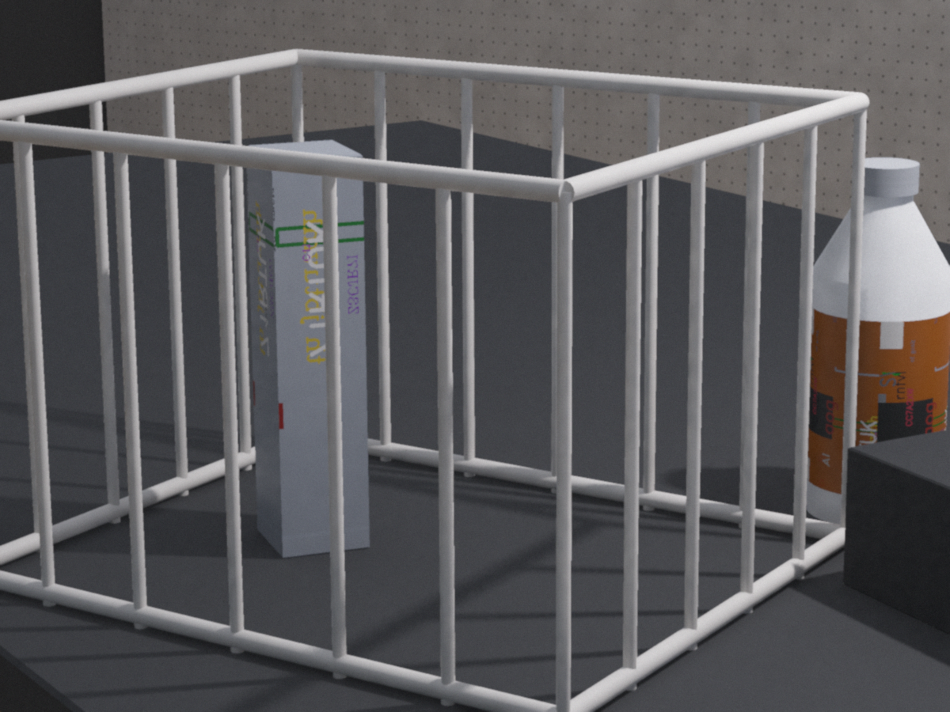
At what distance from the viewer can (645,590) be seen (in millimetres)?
1023

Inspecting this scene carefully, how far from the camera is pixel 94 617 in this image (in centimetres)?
99.5

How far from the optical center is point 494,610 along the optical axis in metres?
1.00

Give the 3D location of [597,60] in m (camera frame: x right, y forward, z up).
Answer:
(0.219, 4.270, 0.528)

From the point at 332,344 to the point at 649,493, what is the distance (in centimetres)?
27.7

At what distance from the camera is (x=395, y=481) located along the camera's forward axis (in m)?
1.18

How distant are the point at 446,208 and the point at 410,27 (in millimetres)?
3709

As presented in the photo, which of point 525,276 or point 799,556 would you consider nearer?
point 799,556

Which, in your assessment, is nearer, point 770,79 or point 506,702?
point 506,702

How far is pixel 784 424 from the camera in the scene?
4.168 ft

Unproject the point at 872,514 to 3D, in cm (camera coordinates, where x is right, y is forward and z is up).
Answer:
(16.7, 100.3, -6.7)

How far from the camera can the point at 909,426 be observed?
108.9 cm

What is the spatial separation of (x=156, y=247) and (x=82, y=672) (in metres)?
0.82

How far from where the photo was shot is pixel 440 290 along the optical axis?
862mm

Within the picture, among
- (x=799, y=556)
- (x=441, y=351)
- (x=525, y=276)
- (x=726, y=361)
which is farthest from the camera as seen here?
(x=525, y=276)

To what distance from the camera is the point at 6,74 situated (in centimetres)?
483.8

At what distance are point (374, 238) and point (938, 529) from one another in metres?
0.85

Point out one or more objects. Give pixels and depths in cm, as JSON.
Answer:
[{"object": "box", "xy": [302, 357], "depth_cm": 104.6}]
